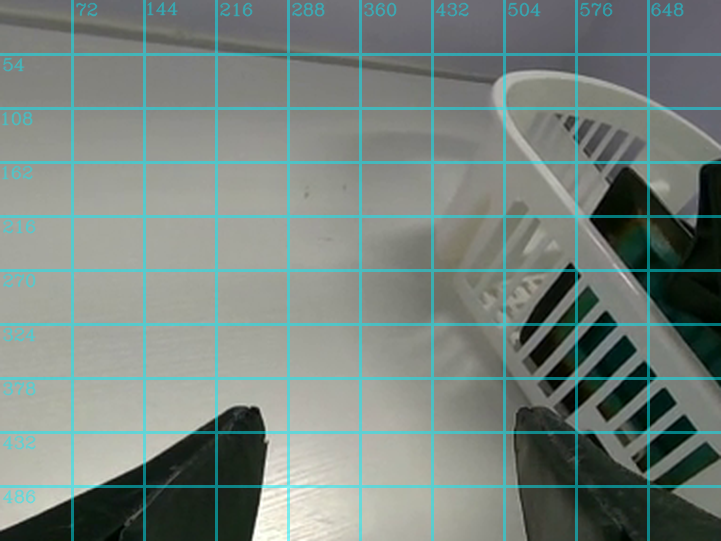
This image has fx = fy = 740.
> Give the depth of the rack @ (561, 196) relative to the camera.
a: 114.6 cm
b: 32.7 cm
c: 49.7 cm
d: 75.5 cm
c
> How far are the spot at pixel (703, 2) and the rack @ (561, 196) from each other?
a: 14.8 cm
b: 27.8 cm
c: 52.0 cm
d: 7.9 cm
c
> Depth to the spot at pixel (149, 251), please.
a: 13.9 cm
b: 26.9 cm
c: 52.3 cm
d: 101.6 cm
c
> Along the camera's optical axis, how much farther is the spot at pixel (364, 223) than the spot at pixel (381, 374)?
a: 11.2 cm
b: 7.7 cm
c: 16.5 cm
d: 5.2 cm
a
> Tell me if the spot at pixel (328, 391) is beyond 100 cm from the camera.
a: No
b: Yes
a
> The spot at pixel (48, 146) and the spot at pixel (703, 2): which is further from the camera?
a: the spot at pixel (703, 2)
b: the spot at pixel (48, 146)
a
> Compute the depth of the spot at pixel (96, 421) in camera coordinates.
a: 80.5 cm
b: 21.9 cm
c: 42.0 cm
c
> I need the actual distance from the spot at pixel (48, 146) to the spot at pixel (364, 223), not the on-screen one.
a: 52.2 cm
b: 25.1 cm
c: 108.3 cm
b
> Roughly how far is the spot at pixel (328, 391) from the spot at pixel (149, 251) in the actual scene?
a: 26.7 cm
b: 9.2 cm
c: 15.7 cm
c
